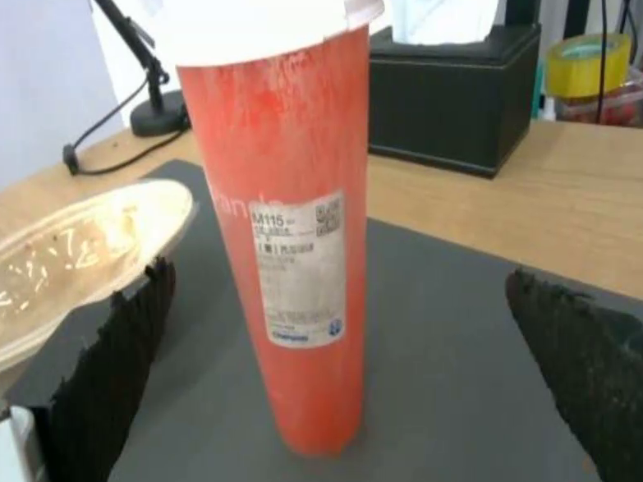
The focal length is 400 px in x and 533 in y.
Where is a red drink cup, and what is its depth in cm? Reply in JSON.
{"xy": [280, 119], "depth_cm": 13.7}
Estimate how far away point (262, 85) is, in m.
0.130
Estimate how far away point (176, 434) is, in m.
0.264
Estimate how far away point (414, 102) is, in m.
0.451
